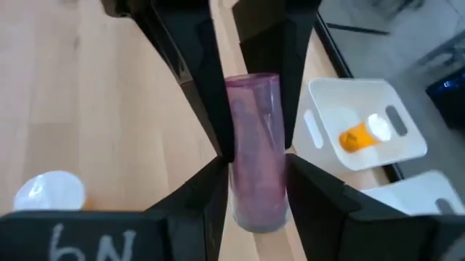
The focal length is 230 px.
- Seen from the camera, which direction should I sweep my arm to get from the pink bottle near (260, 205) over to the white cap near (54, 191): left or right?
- Left
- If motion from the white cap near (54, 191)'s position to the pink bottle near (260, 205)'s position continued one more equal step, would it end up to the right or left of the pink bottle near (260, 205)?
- Right
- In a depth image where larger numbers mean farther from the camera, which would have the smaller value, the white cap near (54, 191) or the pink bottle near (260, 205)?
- The pink bottle
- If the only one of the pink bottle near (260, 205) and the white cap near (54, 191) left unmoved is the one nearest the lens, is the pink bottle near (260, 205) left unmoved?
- Yes
